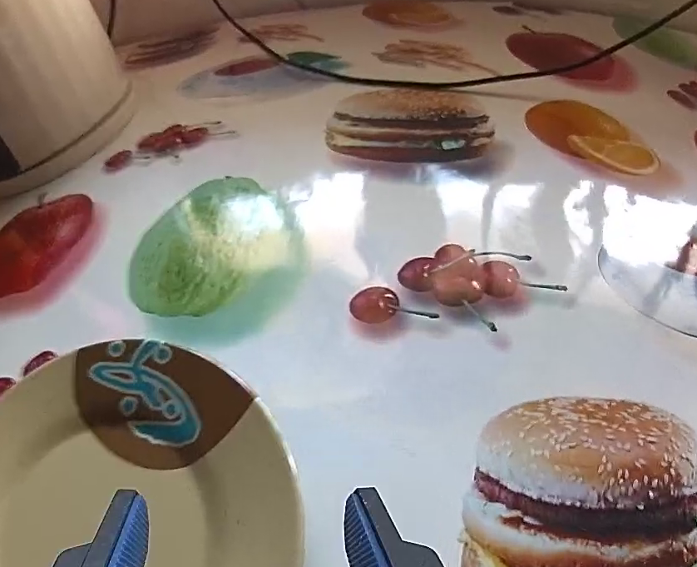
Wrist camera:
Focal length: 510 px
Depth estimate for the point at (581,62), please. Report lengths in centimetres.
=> About 32.0 cm.
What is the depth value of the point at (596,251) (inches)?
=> The depth is 8.1 in.
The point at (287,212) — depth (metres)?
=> I'd say 0.239 m.
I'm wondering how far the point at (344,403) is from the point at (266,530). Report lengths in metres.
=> Close to 0.055 m.
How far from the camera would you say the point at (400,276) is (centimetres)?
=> Depth: 20.6 cm.
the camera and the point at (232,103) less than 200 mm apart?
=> No
